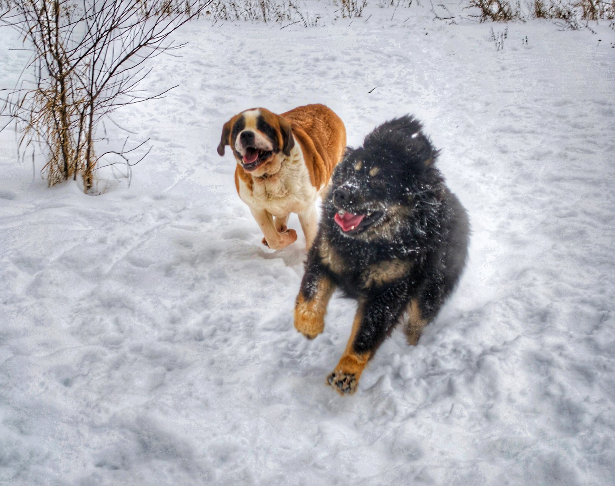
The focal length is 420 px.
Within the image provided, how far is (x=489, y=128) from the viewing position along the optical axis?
538 cm

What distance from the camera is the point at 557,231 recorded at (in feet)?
11.6

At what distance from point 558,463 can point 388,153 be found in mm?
1718

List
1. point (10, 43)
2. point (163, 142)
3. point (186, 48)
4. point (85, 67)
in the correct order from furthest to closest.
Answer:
point (186, 48)
point (10, 43)
point (163, 142)
point (85, 67)

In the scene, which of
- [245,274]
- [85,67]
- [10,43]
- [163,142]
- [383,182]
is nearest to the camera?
[383,182]

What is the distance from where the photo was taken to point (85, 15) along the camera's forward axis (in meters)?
3.85

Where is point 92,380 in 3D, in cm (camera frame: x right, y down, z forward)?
(-120, 77, 237)

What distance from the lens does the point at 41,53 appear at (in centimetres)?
391

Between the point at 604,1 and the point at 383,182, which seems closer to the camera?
the point at 383,182

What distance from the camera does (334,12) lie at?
962 centimetres

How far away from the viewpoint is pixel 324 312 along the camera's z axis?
2.71m

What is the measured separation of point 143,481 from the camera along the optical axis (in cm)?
189

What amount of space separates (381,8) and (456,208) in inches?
330

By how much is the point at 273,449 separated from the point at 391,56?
7.10 m

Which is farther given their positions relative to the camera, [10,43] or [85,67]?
[10,43]

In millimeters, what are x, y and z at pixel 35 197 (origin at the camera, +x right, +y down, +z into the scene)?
(-2461, -409, 3840)

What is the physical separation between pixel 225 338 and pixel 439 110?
465cm

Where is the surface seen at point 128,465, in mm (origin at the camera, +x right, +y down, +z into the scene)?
(-828, 1027, 1957)

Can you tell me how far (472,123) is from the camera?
552cm

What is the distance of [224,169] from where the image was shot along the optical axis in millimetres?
5051

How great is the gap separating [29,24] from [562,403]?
16.8 ft

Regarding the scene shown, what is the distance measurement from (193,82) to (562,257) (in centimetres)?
587

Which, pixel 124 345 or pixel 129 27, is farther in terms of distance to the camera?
pixel 129 27
